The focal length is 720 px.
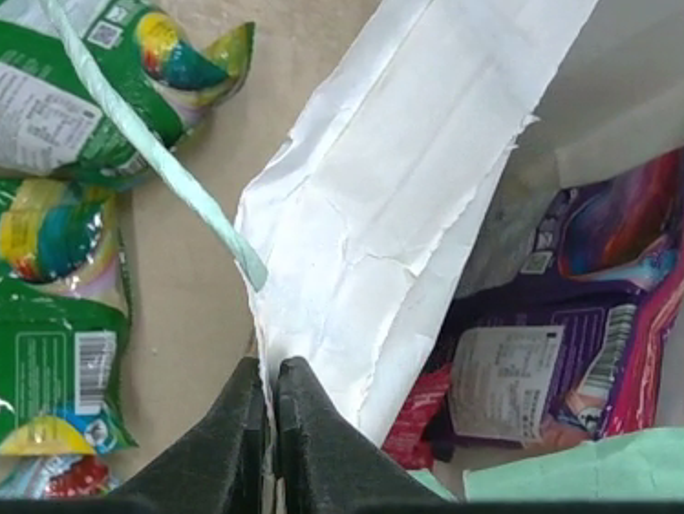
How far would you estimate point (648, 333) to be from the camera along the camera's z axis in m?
0.258

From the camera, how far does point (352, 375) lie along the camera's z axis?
0.155 meters

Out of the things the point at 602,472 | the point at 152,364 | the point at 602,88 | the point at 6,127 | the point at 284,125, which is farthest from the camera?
the point at 284,125

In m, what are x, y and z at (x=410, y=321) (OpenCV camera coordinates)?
(0.015, 0.015, 0.163)

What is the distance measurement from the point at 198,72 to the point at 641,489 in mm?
260

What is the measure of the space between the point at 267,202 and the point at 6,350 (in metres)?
0.208

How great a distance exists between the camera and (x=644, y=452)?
0.141m

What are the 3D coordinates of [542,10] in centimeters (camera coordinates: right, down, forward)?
(4.4, -5.4, 16.5)

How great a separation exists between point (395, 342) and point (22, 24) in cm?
26.4

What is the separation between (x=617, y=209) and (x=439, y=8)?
0.544 ft

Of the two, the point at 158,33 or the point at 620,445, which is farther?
the point at 158,33

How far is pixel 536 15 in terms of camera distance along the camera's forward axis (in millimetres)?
165

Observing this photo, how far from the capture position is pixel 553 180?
12.92 inches

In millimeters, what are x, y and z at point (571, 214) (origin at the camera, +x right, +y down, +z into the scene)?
(96, -17, 313)

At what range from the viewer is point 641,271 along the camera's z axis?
270 millimetres

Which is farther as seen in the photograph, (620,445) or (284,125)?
(284,125)

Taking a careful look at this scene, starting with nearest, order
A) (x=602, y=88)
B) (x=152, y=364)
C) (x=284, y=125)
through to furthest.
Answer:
1. (x=602, y=88)
2. (x=152, y=364)
3. (x=284, y=125)

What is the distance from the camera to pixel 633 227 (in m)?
0.281

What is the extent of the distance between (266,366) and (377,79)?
63 millimetres

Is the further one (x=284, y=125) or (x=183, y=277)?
(x=284, y=125)

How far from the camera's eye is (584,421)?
259 millimetres

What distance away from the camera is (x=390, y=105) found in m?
0.153

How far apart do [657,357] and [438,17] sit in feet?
0.524
